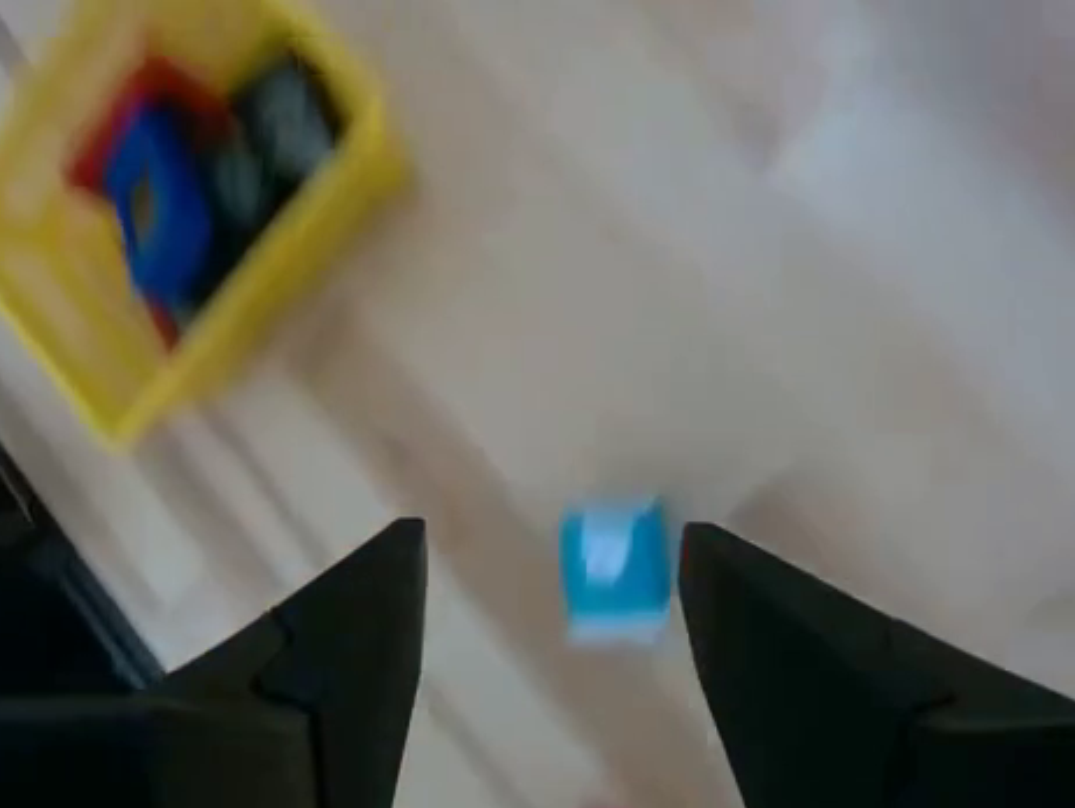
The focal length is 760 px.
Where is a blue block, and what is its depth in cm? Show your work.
Pixel: (617, 571)
Edges: (615, 501), (615, 639)
Apparent span = 639 - 501 = 138 px
True span ≈ 4.2 cm
Distance = focal length * true span / apparent span = 760 * 4.2 / 138 = 23.1 cm
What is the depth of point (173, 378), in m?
0.244
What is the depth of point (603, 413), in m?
0.257
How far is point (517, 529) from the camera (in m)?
0.272
